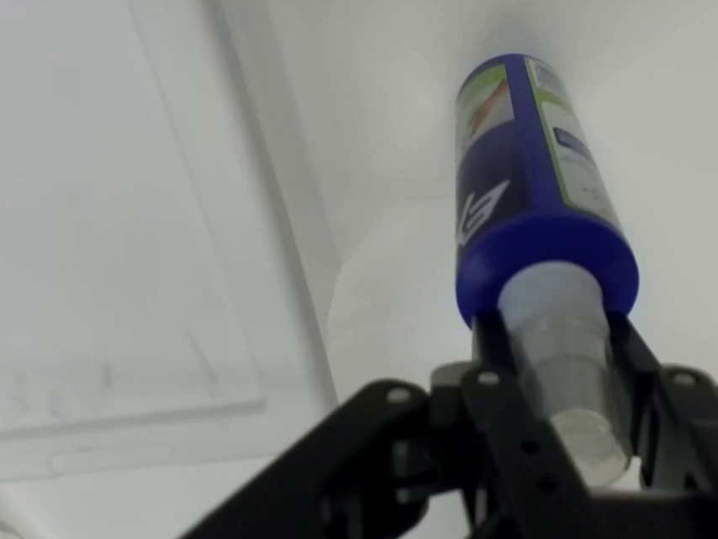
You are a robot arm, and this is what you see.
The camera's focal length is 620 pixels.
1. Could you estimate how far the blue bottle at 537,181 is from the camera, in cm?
Roughly 17.3 centimetres.
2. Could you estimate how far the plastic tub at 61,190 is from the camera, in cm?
Roughly 22.9 centimetres.
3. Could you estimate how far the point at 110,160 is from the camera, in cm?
Roughly 22.0 centimetres.
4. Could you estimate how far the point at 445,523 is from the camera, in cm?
Roughly 40.3 centimetres.
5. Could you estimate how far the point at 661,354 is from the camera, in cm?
Roughly 32.4 centimetres.
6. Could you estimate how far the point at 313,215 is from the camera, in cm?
Roughly 33.3 centimetres.
